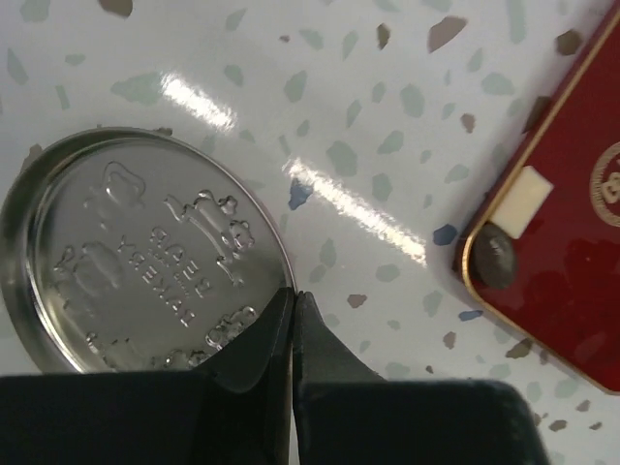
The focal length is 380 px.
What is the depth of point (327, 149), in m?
0.200
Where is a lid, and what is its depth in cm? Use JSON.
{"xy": [145, 259], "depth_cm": 14.9}
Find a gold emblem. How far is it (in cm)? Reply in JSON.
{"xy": [605, 174], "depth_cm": 23.4}
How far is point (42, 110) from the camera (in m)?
0.171
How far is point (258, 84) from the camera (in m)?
0.189
